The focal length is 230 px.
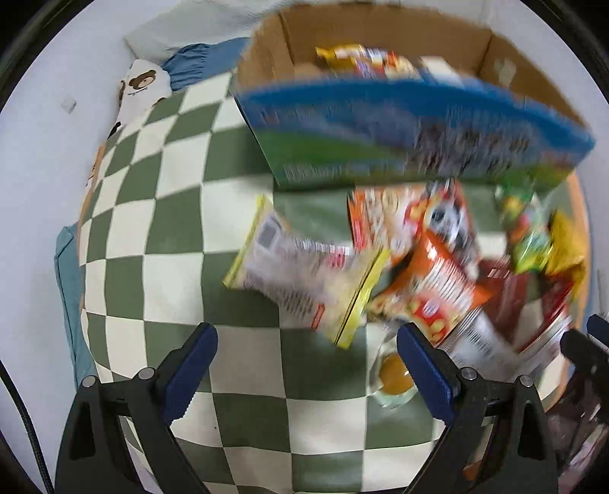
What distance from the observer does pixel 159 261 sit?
194 millimetres

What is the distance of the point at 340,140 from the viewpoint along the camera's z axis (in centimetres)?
12.1

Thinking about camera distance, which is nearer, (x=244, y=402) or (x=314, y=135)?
(x=314, y=135)

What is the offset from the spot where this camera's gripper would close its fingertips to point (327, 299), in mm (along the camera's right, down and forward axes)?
(16, -2, 39)

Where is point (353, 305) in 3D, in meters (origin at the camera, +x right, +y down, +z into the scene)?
(0.034, 0.037, 0.166)

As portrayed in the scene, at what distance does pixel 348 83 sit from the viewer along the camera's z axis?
0.080 metres

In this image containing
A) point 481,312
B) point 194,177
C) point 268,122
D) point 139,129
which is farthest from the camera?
point 139,129

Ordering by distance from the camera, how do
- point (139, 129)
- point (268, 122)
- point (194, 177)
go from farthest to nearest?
point (139, 129) → point (194, 177) → point (268, 122)

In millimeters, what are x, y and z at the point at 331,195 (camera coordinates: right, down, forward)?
(20, -48, 182)

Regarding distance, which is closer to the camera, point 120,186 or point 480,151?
point 480,151

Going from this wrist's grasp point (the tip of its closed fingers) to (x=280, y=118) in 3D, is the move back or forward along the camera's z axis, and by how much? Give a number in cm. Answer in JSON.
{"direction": "back", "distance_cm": 2.7}

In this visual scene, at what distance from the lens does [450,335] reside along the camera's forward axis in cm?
15.2

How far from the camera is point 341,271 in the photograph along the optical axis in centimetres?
17.2

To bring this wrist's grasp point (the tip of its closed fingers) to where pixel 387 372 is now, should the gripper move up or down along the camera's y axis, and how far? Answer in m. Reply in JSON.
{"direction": "down", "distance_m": 0.055}

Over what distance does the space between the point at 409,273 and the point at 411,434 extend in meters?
0.143

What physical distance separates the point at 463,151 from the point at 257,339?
202 mm

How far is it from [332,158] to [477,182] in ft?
0.427

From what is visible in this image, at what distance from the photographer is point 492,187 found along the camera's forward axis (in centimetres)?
15.6

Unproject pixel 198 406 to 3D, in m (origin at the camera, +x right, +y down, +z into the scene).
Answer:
(-0.098, 0.138, 0.164)

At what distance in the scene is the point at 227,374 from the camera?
16.6 cm

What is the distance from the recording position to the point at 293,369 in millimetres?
163

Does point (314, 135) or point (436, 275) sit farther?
point (436, 275)

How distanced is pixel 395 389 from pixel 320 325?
0.264 ft

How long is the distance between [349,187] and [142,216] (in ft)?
0.714

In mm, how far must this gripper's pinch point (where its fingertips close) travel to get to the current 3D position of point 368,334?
61

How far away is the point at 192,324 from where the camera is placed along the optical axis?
17.8 cm

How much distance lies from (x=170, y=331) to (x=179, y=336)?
0.41 inches
